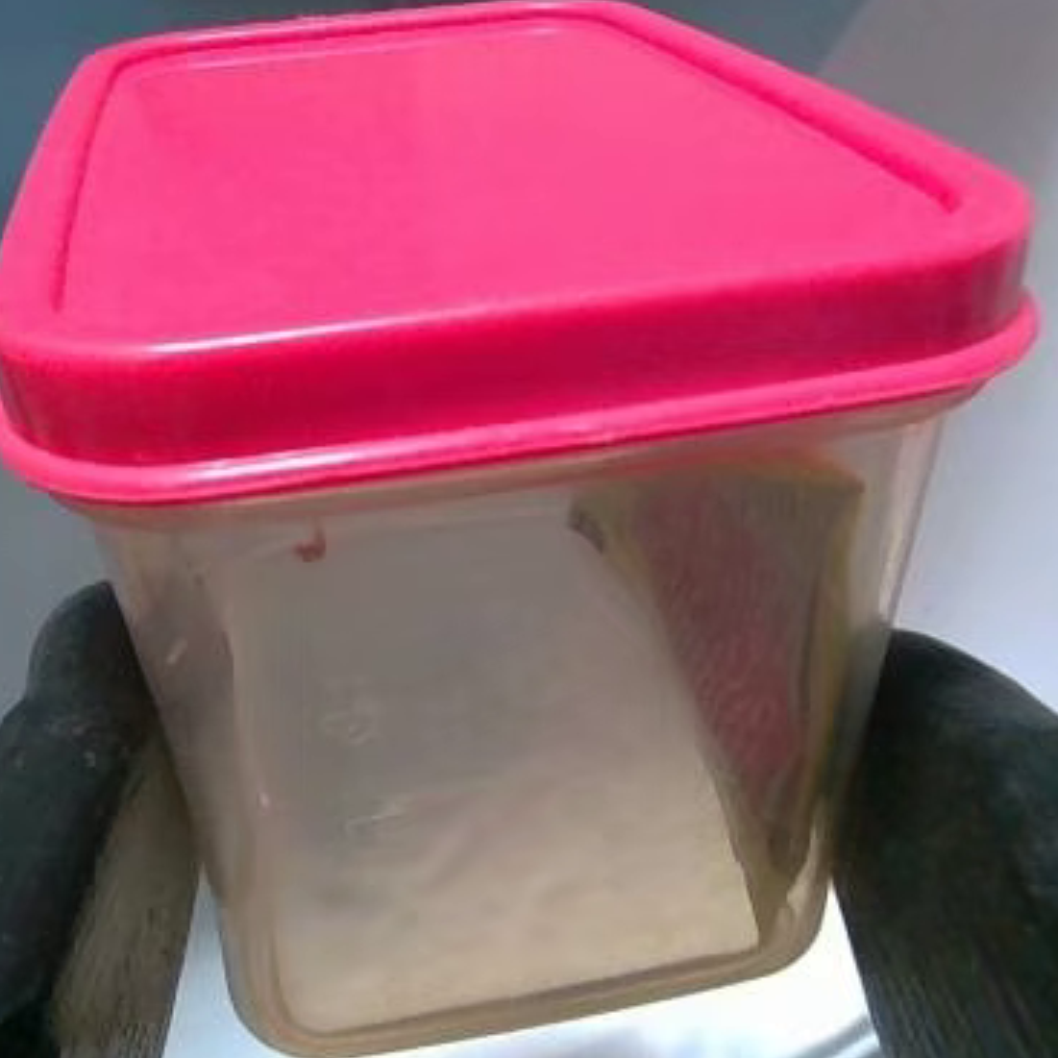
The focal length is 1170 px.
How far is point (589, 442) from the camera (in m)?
0.065
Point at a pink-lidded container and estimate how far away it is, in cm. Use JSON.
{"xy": [485, 367], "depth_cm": 6.3}
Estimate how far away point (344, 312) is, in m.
0.063
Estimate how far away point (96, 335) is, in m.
0.063
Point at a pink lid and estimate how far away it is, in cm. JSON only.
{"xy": [370, 246], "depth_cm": 7.2}
